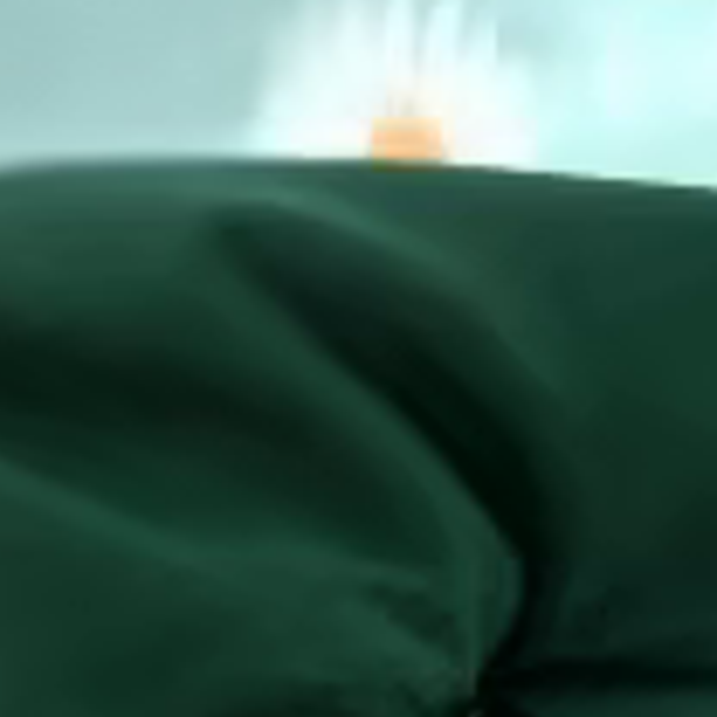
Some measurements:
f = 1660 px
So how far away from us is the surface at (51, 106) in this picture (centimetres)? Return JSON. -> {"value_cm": 44.9}
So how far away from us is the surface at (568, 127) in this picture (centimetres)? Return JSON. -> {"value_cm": 54.2}
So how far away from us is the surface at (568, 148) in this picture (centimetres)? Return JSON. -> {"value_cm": 54.1}
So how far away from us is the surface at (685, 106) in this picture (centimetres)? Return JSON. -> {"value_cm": 57.1}
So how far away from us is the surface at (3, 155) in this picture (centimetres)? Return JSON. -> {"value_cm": 43.9}
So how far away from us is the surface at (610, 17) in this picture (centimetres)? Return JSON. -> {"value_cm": 55.6}
